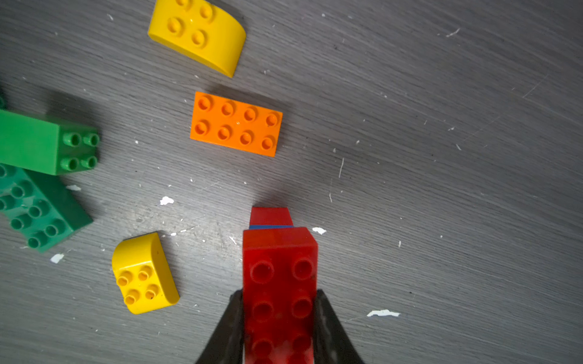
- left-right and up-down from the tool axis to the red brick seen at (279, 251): 0 centimetres to the left; 3 centimetres up.
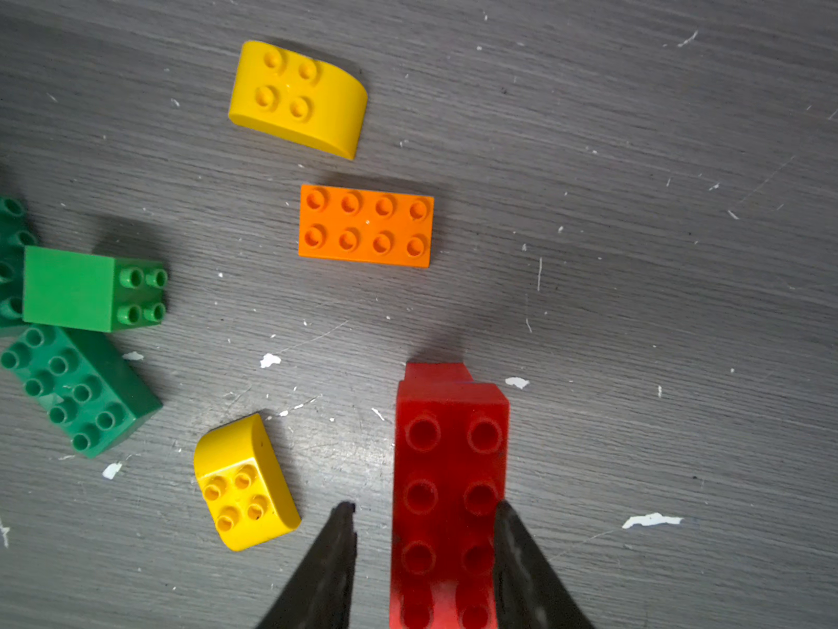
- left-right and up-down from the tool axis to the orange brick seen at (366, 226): 3 centimetres to the left; 5 centimetres up.
